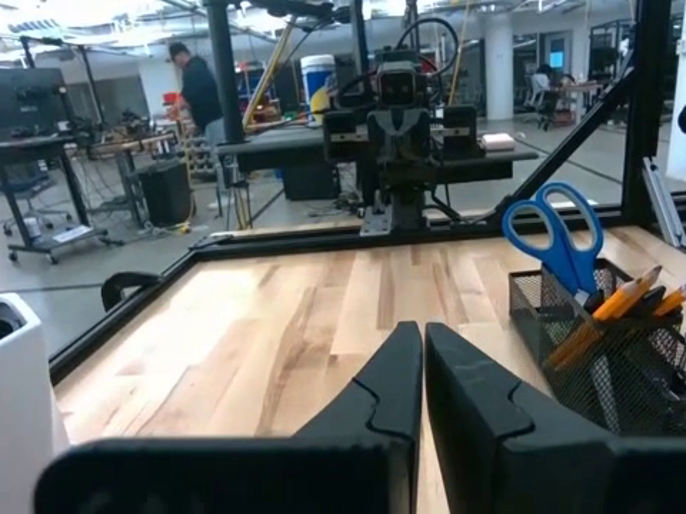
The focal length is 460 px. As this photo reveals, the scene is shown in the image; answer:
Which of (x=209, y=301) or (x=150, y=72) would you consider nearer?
(x=209, y=301)

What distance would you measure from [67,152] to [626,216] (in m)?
3.84

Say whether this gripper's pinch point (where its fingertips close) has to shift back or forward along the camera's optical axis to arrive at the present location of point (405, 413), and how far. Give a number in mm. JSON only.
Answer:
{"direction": "back", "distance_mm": 45}

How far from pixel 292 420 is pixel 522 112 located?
351.7cm

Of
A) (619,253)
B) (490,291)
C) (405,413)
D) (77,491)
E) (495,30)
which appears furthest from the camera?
(495,30)

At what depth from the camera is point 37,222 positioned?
135.72 inches

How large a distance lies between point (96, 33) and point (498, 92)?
2878 mm

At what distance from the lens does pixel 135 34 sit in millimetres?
3400

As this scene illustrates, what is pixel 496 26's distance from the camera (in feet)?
10.21

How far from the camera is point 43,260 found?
308.9cm

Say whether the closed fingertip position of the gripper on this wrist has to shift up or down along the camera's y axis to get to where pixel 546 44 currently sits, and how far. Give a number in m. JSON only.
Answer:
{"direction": "up", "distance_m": 1.521}

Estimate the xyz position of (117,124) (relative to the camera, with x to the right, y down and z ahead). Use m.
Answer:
(-1.669, -0.985, 3.584)

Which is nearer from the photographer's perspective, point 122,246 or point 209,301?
point 209,301

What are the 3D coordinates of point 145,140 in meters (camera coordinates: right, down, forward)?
(-1.455, -0.861, 3.544)

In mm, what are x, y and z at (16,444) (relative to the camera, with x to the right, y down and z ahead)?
(-184, 107, 274)

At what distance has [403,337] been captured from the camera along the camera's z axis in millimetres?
94

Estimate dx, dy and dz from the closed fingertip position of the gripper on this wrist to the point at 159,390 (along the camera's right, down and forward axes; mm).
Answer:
(-162, 85, 264)

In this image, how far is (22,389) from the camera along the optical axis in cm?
27.3

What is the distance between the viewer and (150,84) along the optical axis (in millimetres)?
3549

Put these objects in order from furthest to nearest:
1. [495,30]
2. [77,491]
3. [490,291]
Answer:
1. [495,30]
2. [490,291]
3. [77,491]

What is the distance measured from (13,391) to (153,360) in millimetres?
146

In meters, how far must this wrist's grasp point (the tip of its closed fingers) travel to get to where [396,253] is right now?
0.44

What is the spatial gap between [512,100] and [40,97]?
3.31 metres

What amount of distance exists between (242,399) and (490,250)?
0.32 meters

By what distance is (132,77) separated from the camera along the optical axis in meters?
3.53

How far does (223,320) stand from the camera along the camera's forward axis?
46.1cm

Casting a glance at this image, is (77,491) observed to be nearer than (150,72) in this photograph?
Yes
